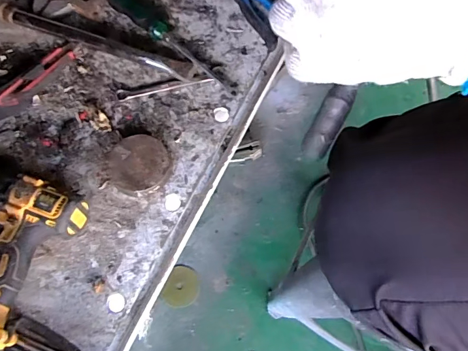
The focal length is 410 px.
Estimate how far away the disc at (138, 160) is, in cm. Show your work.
Edge pixels: (105, 166), (171, 166)
True size ≈ 9.1 cm
Apparent size = 171 − 105 = 66 px
Distance from the camera = focal length × true size / apparent size = 410 × 9.1 / 66 = 56.5 cm
